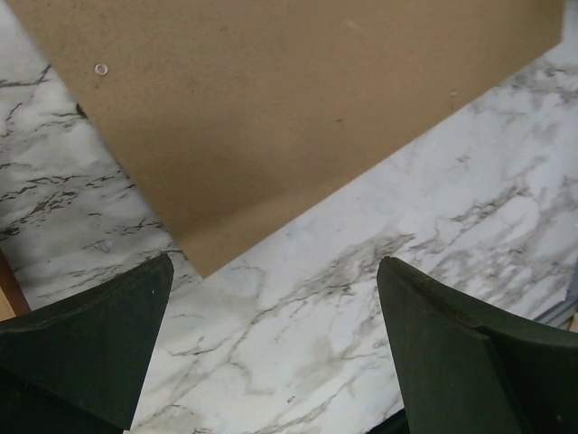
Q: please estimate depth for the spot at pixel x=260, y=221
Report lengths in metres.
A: About 0.195m from the camera.
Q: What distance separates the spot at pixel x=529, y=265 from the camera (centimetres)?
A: Roughly 38.5cm from the viewpoint.
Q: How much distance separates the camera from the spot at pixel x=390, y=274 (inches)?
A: I'd estimate 5.2in.
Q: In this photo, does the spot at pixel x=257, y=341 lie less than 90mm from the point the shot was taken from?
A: no
